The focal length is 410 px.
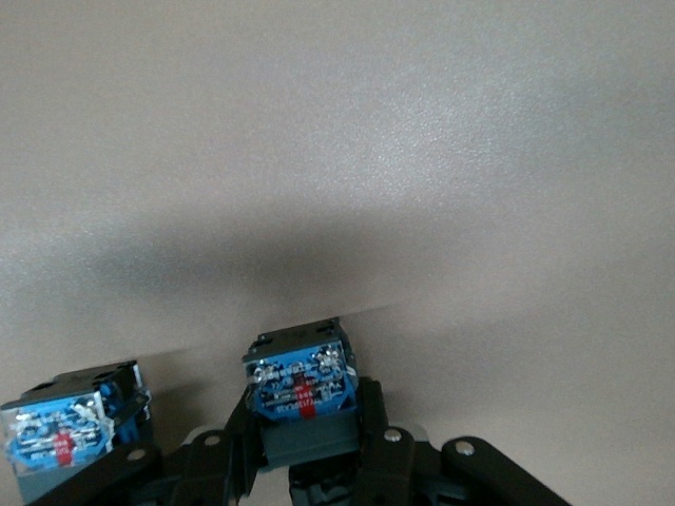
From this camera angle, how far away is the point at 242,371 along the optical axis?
164mm

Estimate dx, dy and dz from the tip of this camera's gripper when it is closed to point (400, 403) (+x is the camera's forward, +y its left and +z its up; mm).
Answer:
(2, -35, -1)

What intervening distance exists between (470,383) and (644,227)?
0.090 m

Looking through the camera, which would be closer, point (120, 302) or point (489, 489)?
point (489, 489)

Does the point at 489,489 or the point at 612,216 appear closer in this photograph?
the point at 489,489

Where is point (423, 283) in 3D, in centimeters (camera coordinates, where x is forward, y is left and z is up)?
(15.9, -3.2, -1.1)

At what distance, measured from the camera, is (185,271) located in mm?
159

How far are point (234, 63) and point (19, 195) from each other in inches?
3.83

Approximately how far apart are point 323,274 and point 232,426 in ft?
0.204

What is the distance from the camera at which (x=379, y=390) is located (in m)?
0.151

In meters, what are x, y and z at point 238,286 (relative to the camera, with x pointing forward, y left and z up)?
(0.159, 0.039, -0.012)

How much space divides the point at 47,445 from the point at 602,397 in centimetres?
20.9

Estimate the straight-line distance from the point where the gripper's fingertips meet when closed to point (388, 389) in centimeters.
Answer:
3.1

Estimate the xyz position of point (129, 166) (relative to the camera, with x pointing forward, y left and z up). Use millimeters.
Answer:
(154, 80, 34)

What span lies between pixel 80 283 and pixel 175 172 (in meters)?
0.059

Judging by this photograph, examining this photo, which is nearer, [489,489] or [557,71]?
[489,489]

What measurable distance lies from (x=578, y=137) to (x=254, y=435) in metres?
0.157

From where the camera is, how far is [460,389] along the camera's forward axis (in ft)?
0.538

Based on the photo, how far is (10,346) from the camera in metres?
0.163

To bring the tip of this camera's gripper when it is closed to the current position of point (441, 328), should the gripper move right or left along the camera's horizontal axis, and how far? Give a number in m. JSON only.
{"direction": "right", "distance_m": 0.051}

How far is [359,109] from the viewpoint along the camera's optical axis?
15.0 centimetres

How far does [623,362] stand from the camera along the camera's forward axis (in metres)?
0.162

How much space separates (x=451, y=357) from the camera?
16.2 centimetres

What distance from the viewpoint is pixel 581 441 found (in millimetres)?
167
